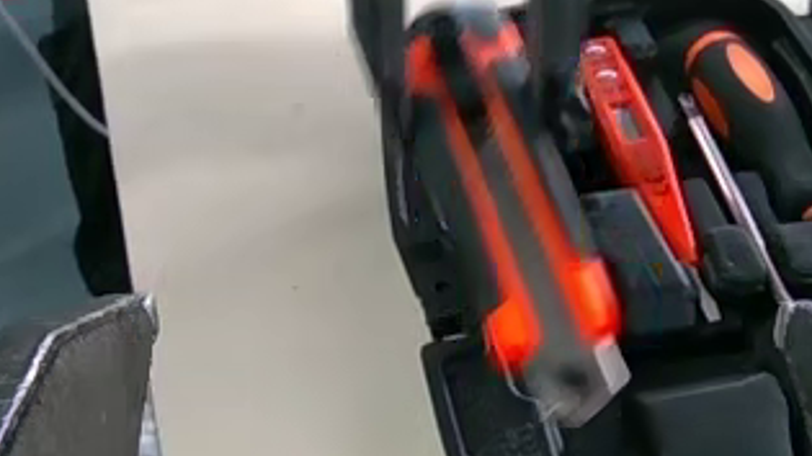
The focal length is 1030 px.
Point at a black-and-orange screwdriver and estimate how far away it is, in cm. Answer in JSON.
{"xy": [751, 114], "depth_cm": 30.3}
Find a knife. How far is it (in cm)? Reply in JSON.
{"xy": [519, 240], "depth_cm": 25.7}
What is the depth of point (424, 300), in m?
0.266
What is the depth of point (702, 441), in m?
0.230
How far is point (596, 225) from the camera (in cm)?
28.0
